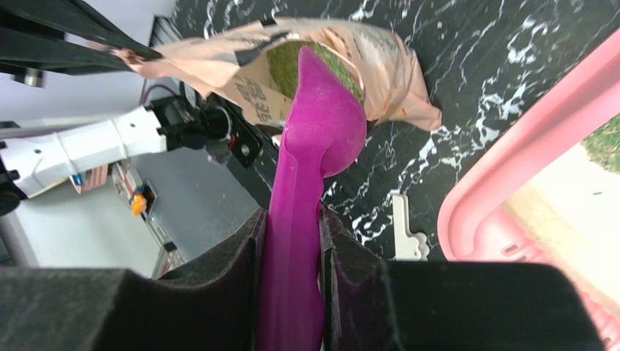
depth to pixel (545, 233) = 0.336 m.
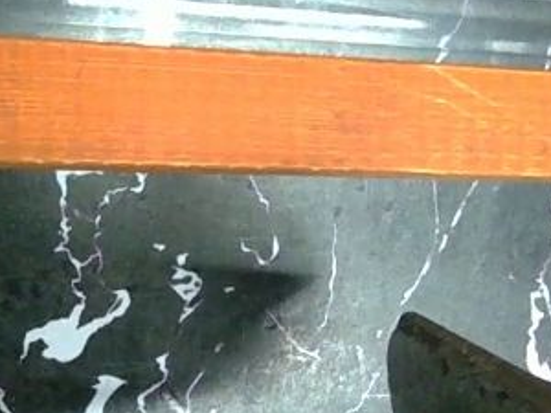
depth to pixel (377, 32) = 0.163 m.
